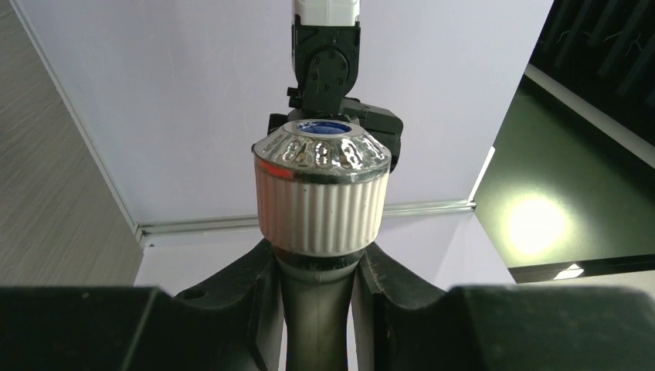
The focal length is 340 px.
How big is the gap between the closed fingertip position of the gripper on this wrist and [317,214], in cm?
6.1

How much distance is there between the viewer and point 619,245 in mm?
1228

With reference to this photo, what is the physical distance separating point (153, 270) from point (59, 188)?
0.344 metres

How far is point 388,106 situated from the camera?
762 mm

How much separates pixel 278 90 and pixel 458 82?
1.311ft

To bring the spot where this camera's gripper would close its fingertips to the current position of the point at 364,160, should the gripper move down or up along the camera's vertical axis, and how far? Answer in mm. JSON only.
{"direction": "up", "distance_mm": 26}

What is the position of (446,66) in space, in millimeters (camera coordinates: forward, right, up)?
(714, 264, 266)

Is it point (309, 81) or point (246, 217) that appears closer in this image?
point (309, 81)

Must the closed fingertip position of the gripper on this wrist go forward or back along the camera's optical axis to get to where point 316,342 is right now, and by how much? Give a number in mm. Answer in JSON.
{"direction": "back", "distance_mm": 43}

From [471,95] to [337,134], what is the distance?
77.7cm

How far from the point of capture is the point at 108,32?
598mm

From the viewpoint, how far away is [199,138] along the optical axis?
0.762m

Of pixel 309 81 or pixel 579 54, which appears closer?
pixel 309 81

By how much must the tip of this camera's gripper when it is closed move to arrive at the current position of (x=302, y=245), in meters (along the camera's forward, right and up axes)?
(-0.055, -0.003, 0.002)

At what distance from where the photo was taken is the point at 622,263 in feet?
3.744

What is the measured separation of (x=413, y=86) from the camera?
738 millimetres

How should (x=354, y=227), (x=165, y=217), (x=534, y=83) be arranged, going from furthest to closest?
1. (x=534, y=83)
2. (x=165, y=217)
3. (x=354, y=227)

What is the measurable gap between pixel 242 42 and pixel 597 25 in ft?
6.441

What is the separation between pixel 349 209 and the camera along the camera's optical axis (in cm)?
9.0

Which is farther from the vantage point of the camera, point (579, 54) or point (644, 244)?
point (579, 54)

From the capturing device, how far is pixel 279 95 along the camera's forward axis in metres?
0.719

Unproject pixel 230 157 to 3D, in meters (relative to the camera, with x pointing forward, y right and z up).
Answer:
(0.803, -0.223, 0.078)

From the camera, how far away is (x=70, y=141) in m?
0.589

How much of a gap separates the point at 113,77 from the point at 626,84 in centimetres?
210.5

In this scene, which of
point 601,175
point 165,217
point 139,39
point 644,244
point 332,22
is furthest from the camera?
point 601,175

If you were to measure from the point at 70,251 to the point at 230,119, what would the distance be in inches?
15.28

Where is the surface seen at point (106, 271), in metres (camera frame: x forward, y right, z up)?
(0.670, -0.440, -0.166)
